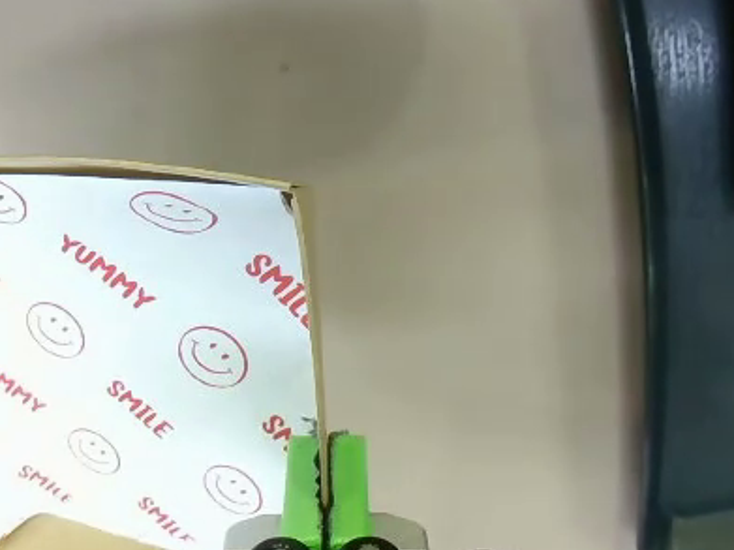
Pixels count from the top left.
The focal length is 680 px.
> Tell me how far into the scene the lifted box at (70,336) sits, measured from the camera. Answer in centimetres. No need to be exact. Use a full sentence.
The lifted box at (70,336) lies at roughly 15 cm from the camera.
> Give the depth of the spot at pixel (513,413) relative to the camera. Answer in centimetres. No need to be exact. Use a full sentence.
In camera coordinates, the spot at pixel (513,413) has a depth of 36 cm.
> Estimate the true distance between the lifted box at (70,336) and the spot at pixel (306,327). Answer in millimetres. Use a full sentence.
The real-world distance between the lifted box at (70,336) and the spot at pixel (306,327) is approximately 60 mm.
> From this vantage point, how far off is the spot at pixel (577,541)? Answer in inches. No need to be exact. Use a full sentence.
In this image, the depth of the spot at pixel (577,541) is roughly 15 in.
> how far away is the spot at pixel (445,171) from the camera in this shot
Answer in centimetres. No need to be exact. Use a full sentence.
Seen from the camera, the spot at pixel (445,171) lies at a depth of 31 cm.
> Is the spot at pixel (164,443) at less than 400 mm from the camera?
Yep
